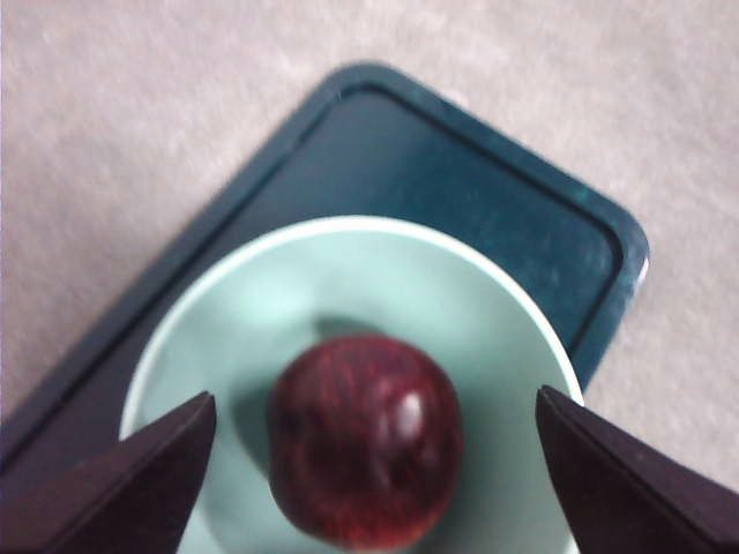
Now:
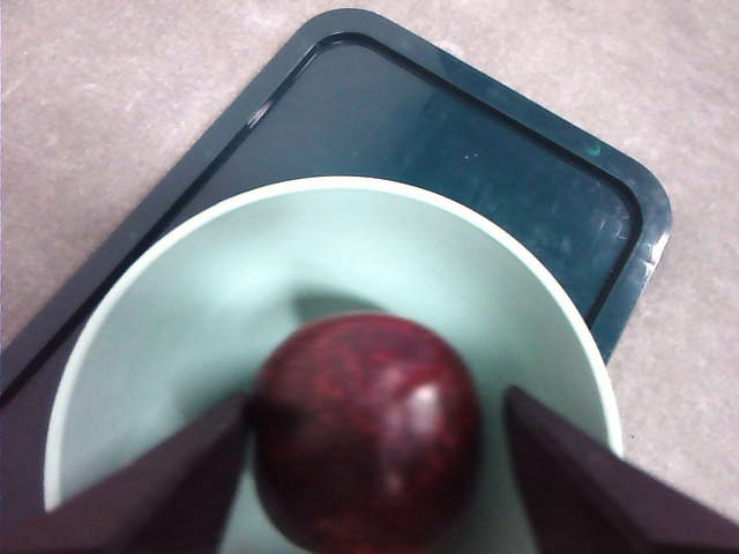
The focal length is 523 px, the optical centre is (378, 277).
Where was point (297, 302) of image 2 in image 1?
[319, 324]
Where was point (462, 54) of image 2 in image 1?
[467, 103]
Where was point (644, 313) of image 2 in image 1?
[624, 340]
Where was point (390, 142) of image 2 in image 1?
[402, 182]
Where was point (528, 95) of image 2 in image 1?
[524, 141]
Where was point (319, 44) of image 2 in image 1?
[341, 92]
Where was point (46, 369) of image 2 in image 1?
[99, 376]
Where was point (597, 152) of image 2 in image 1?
[584, 196]
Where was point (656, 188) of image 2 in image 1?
[636, 229]
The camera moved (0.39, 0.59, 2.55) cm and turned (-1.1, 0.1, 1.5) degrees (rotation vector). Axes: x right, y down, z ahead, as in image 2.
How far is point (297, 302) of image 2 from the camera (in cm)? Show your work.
Same point in image 1: (319, 324)
Lens distortion: small
Corrected for the turn = (319, 324) rotated by (1.1, -0.1, -1.5) degrees = (319, 315)
Parallax in x = 319 - 297 = 22 px
Pixels from centre = 319 - 378 = -59 px
Depth = (focal length × move right - pixels from centre × move ahead) / parallax = (523 × 0.39 - (-59) × 2.55) / 22 = (203.97 - (-150.45)) / 22 = 354.42 / 22 = 16.1 cm
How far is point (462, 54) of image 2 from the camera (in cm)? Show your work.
Same point in image 1: (467, 103)
Lens distortion: small
Corrected for the turn = (467, 103) rotated by (1.1, -0.1, -1.5) degrees = (462, 90)
Parallax in y = 90 - 54 = 36 px
Pixels from centre = 90 - 277 = -187 px
Depth = (focal length × move down - pixels from centre × move ahead) / parallax = (523 × 0.59 - (-187) × 2.55) / 36 = (308.57 - (-476.85)) / 36 = 785.42 / 36 = 21.8 cm
